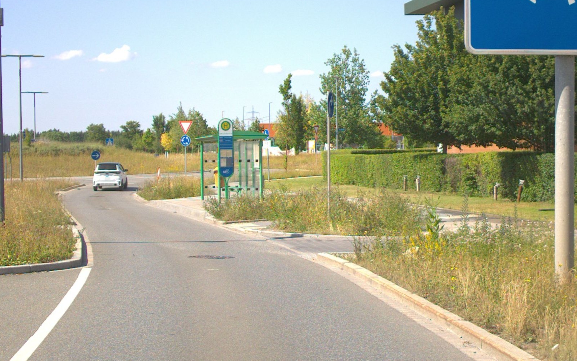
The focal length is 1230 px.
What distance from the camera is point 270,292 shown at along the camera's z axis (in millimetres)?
14789

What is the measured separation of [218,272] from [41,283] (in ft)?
9.13

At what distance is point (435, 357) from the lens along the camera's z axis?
32.5ft

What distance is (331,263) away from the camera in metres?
19.1

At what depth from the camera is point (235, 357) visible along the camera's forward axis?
383 inches

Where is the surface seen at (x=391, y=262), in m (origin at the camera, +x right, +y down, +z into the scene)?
(1.43, 1.14, 17.12)

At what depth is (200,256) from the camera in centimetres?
2051

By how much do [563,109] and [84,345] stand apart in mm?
25004

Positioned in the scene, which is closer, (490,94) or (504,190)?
(490,94)

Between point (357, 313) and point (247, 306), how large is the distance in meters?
1.24

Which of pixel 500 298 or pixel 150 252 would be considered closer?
pixel 500 298

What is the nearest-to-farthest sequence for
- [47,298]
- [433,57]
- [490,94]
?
[47,298], [490,94], [433,57]

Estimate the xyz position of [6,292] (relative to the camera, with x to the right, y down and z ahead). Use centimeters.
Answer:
(-331, 130, 1448)

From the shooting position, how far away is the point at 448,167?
43.7m

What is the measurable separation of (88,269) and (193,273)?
62.7 inches

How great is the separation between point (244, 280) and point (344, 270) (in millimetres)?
2151

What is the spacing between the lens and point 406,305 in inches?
531

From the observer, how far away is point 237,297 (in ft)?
46.5

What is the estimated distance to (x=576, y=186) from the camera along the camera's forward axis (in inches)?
1314

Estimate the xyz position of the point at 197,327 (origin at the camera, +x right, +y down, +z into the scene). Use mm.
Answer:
(-854, 1375, 11601)

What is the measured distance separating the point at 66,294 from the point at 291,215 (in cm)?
1411

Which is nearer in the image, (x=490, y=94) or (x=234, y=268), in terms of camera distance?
(x=234, y=268)

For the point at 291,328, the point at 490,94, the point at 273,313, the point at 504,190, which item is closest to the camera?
the point at 291,328
